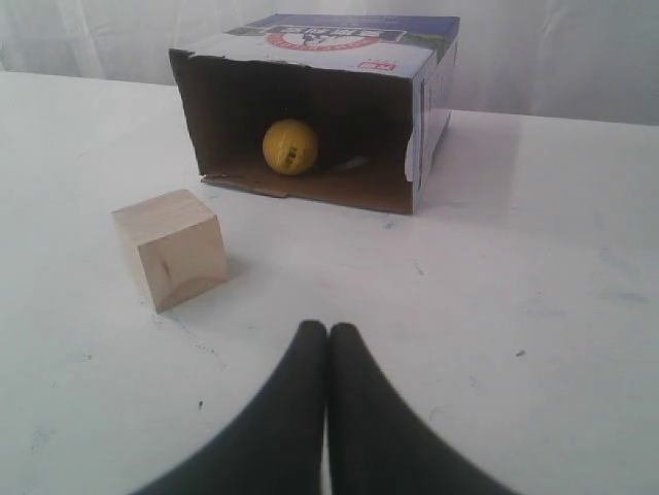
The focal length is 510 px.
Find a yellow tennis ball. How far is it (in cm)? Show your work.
Position in the image: (289, 141)
Edge pixels: (290, 119), (290, 174)
Apparent span = 174 - 119 = 55 px
Actual span ~ 5.9 cm
Distance = focal length * actual span / apparent span = 510 * 5.9 / 55 = 54.7 cm
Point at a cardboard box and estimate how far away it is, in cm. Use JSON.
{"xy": [367, 77], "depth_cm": 42.4}
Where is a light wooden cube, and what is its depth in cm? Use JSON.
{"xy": [170, 237], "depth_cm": 36.2}
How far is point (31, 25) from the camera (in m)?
1.002
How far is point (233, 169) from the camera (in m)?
0.563
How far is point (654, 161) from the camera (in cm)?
54.9
